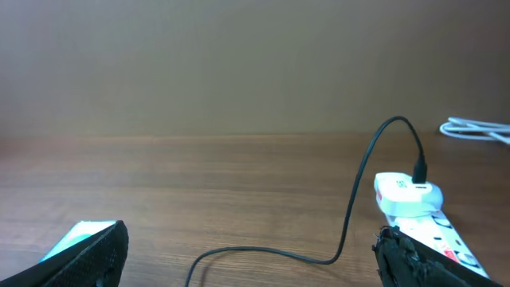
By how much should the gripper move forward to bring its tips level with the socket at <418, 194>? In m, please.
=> 0.186 m
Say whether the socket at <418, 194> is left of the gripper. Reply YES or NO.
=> NO
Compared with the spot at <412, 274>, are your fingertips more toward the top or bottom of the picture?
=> top
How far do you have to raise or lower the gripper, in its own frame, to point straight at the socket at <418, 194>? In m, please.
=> down: 0.114 m
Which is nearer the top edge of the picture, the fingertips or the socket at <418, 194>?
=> the socket at <418, 194>
